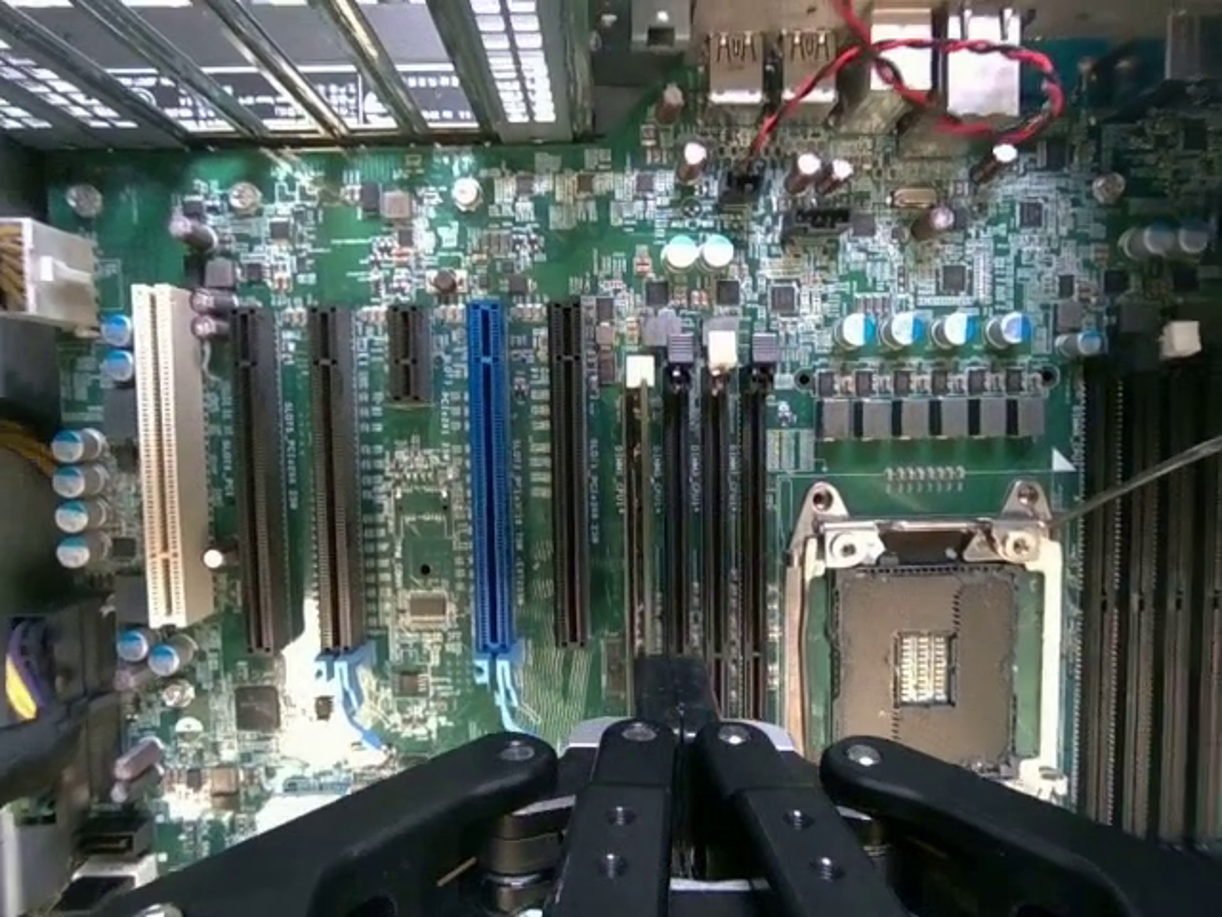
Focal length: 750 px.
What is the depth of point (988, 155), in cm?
19.1
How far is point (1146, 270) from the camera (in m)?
0.202
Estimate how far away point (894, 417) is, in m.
0.199
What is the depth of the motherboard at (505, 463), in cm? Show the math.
Physical size ~ 26.7 cm
Endpoints: (106, 493), (1085, 421)
Size in the image = sqrt((1085 - 106)**2 + (493 - 421)**2) = 982 px
Distance from the camera = focal length * physical size / size in the image = 750 * 26.7 / 982 = 20.4 cm
